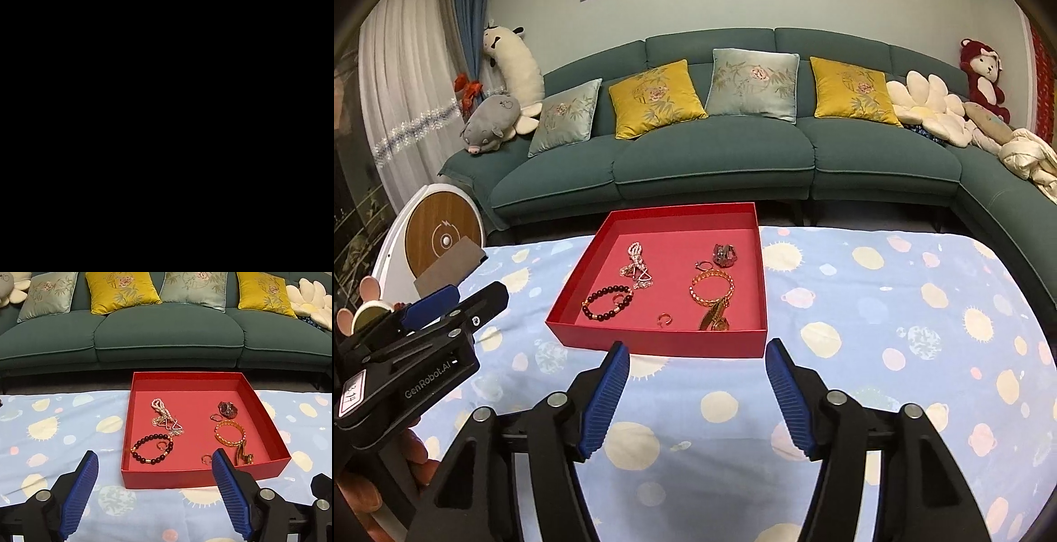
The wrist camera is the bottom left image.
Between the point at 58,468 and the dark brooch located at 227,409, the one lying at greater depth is the dark brooch located at 227,409.
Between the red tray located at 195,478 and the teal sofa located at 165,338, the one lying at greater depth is the teal sofa.
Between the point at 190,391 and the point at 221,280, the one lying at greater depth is the point at 221,280.
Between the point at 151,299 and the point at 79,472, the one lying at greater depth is the point at 151,299.
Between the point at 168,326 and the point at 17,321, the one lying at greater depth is the point at 17,321.
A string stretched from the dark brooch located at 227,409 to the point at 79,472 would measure thirty-five centimetres.
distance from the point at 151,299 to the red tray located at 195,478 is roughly one hundred thirteen centimetres
